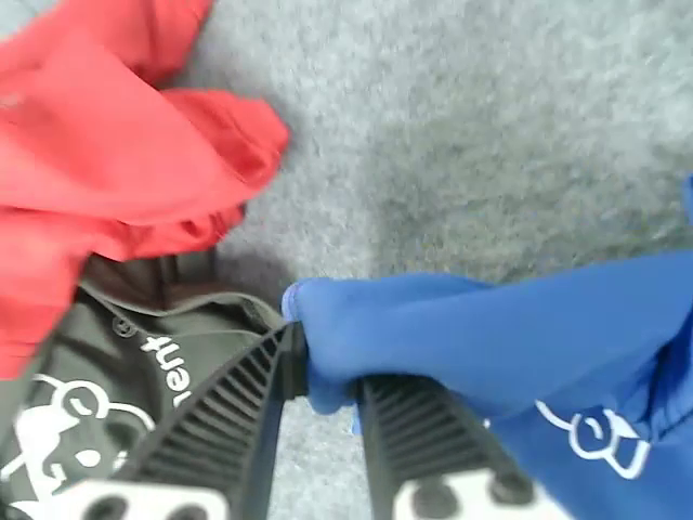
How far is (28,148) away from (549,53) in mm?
253

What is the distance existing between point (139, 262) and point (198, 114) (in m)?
0.080

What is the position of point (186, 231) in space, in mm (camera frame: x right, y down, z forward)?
(-79, -16, 246)

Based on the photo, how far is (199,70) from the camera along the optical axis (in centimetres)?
29.9

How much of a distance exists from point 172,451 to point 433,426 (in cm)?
4.7

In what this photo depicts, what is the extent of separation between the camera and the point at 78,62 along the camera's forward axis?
0.678 feet

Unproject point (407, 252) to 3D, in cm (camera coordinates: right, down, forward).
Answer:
(3.5, -0.5, 26.8)

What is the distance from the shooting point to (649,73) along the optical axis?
25.2 centimetres

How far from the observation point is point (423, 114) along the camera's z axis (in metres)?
0.272

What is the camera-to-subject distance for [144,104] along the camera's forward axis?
0.673 feet

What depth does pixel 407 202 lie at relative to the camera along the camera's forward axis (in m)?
0.270

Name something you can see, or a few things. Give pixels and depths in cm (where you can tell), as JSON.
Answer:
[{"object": "dark shirt", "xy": [99, 379], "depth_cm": 25.0}, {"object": "blue shirt", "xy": [455, 326]}]

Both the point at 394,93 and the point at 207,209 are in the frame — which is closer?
the point at 207,209

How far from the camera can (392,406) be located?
0.102 m

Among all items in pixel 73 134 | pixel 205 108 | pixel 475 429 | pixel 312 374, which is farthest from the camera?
pixel 205 108

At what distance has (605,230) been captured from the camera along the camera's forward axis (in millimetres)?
251

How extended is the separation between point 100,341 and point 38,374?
3.1 centimetres

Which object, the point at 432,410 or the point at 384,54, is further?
the point at 384,54
